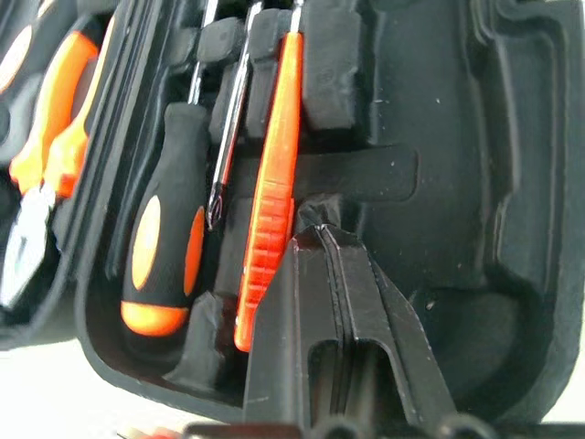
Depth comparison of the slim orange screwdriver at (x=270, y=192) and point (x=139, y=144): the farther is point (x=139, y=144).
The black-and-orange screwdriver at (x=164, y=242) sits 11.9 centimeters from the camera.
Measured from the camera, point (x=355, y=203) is 11.3 centimeters away.
